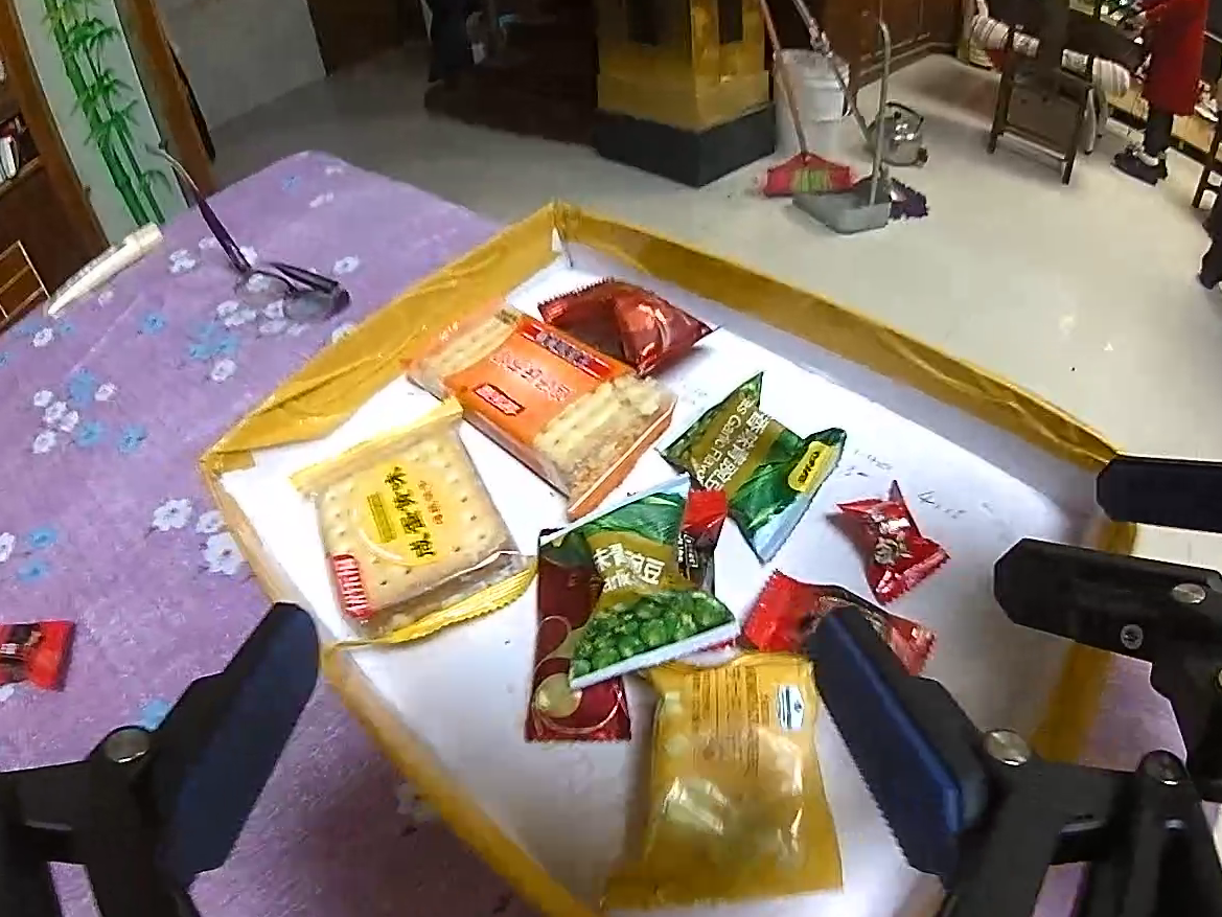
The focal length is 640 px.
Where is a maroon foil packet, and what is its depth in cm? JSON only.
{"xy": [623, 324], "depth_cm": 27.7}
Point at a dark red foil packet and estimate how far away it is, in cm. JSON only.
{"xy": [571, 680], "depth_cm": 18.8}
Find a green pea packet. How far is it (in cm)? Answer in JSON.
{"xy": [639, 596], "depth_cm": 17.6}
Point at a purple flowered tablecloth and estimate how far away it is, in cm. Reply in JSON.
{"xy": [85, 460], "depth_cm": 32.5}
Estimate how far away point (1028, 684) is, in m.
0.17
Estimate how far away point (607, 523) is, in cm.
19.0
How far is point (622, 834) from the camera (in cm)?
16.8
